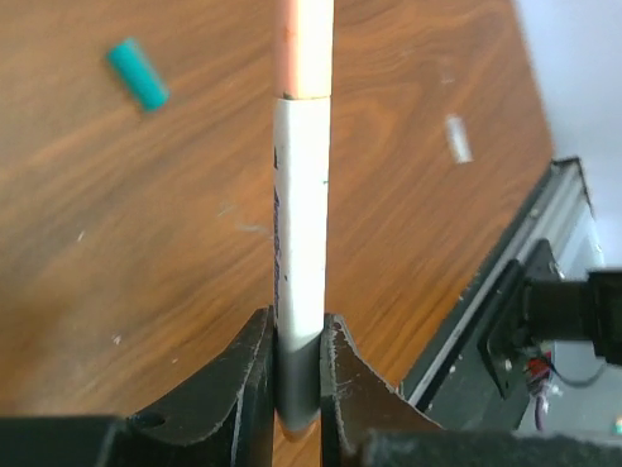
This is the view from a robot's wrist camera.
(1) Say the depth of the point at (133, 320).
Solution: Depth: 220 mm.
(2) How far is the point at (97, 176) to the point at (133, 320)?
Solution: I get 65 mm.
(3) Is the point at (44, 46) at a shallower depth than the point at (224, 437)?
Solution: No
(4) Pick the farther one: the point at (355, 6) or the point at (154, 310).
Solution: The point at (355, 6) is deeper.
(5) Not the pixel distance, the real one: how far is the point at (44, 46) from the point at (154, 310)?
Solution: Straight line: 121 mm.
